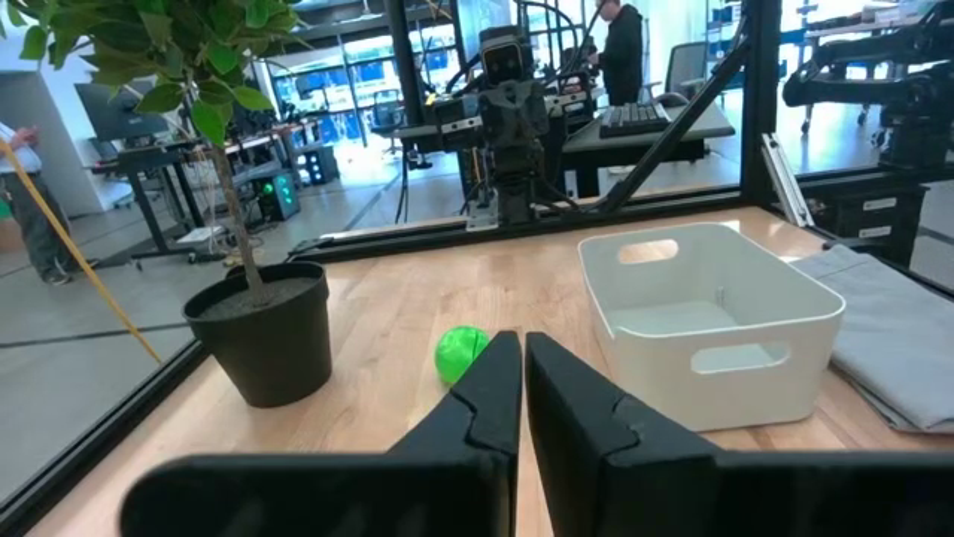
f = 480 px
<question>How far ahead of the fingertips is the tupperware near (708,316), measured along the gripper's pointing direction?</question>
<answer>30.6 cm.</answer>
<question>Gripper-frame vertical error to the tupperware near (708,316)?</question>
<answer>13.3 cm down.</answer>
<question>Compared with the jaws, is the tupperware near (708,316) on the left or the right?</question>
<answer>Right.</answer>
